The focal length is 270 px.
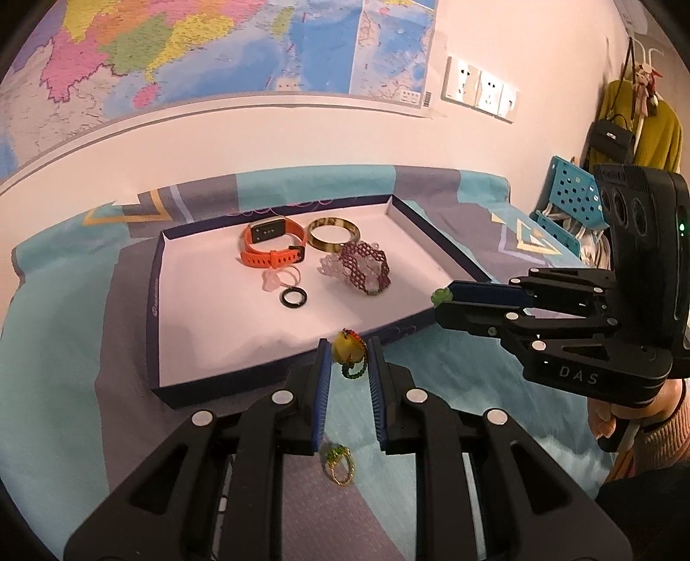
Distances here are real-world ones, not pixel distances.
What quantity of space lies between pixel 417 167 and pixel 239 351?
0.424 m

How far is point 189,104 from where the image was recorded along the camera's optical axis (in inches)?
9.09

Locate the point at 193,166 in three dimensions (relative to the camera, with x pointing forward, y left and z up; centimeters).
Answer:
(28.8, 20.5, 14.9)

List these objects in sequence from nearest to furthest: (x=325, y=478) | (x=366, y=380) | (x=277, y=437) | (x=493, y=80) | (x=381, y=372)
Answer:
(x=277, y=437)
(x=381, y=372)
(x=325, y=478)
(x=366, y=380)
(x=493, y=80)

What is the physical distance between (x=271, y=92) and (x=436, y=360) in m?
0.357

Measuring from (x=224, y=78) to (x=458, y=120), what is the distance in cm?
41.0

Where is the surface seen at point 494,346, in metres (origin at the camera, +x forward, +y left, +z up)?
(0.215, -0.138, -0.064)

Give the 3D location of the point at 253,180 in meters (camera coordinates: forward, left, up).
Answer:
(0.326, 0.126, 0.133)

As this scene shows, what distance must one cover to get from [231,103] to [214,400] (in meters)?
0.327

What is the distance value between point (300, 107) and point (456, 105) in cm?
29.7

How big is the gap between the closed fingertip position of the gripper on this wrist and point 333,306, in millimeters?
99

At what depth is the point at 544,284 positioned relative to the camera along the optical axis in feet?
0.452

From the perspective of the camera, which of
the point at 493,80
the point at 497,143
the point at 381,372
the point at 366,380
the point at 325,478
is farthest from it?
the point at 497,143

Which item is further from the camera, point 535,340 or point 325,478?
point 325,478

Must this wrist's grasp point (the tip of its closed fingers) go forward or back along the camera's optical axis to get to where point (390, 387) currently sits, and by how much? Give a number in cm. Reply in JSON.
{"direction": "back", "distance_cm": 4.5}

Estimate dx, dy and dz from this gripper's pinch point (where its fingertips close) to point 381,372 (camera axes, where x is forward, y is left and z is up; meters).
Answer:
(-0.037, -0.013, 0.000)

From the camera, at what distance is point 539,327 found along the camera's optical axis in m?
0.102

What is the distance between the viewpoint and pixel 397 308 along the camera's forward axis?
0.776ft

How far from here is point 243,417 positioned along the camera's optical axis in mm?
67

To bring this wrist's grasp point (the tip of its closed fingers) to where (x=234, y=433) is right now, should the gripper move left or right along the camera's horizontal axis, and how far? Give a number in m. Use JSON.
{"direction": "left", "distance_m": 0.034}

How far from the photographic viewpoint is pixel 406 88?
335 millimetres

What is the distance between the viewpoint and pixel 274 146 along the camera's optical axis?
324 millimetres

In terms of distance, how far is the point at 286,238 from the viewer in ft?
0.954

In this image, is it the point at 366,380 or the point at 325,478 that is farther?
the point at 366,380

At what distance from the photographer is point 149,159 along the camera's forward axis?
0.813 feet

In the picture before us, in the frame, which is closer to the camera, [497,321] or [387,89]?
[497,321]

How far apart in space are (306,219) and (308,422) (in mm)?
266
